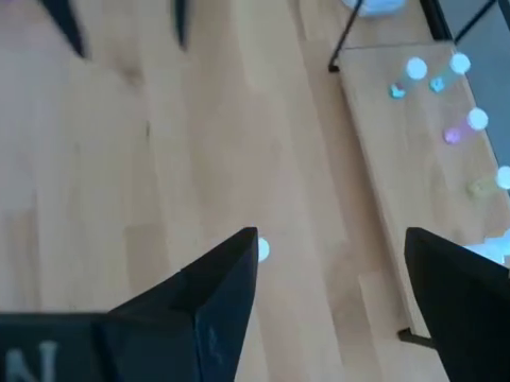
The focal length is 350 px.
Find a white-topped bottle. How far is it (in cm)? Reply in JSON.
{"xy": [458, 67], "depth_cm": 45.1}
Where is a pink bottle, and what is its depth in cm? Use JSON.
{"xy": [475, 122], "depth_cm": 43.2}
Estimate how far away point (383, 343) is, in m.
0.44
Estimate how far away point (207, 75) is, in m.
0.50
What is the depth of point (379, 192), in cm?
45.0
